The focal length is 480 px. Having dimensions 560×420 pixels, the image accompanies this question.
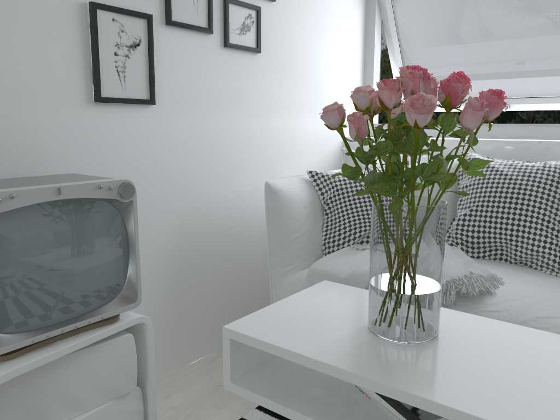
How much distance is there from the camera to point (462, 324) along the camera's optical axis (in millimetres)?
1174

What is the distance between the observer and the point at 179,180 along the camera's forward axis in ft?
6.15

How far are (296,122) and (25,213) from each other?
62.1 inches

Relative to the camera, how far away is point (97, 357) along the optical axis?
1.23 meters

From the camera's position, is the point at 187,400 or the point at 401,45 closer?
the point at 187,400

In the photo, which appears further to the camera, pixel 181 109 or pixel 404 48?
pixel 404 48

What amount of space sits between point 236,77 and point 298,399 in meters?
1.40

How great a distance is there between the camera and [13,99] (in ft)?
4.50

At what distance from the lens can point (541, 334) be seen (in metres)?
1.12

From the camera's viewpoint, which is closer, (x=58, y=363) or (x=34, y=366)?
(x=34, y=366)

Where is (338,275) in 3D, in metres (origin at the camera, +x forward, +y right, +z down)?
(1.76, 0.21, 0.24)

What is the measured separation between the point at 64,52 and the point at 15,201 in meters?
0.65

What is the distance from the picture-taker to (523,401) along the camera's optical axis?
0.84m

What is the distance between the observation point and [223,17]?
6.45 ft

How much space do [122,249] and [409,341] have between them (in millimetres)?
750

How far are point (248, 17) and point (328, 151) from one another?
0.90 metres

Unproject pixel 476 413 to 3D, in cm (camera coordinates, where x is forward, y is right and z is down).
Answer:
(81, 33, 34)

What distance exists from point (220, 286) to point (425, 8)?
193 cm

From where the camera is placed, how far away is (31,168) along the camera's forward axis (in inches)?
56.3

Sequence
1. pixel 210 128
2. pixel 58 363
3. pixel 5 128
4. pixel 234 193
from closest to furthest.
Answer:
1. pixel 58 363
2. pixel 5 128
3. pixel 210 128
4. pixel 234 193

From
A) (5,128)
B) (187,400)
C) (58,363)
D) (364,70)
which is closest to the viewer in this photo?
(58,363)

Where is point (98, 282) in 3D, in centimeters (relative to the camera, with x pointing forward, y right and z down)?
(122, -46, 18)

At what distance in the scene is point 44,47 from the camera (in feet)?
4.66
